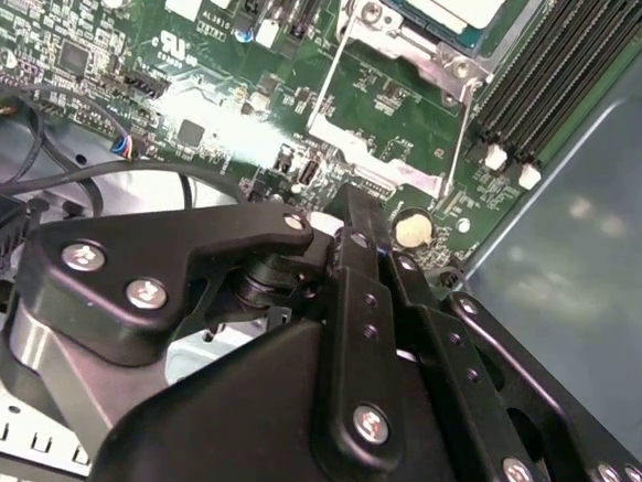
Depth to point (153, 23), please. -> 0.189 meters
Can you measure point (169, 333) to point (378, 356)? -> 0.036 meters
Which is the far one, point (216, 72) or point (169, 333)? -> point (216, 72)
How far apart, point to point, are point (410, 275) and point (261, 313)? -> 0.044 meters
